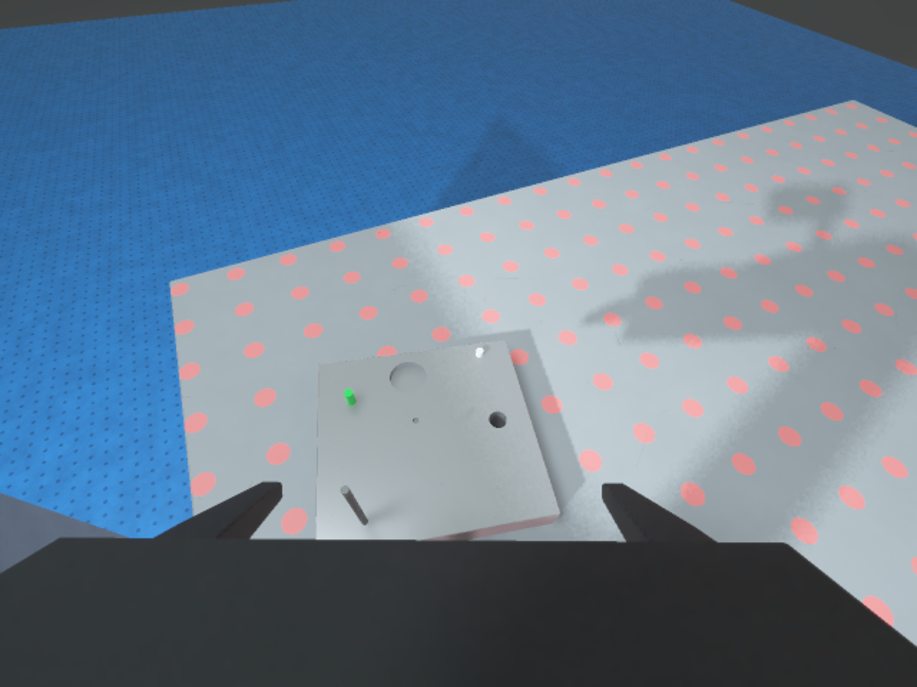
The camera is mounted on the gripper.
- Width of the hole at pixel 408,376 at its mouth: 0.029 m
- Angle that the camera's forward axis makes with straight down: 37 deg
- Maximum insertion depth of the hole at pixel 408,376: 0.006 m
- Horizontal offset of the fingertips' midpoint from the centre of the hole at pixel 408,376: 0.138 m
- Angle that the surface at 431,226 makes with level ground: 0 deg
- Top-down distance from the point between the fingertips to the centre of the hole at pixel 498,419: 0.105 m
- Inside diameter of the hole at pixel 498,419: 0.014 m
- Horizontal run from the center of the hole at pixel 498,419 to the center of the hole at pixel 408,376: 0.080 m
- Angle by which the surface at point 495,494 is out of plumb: 90 deg
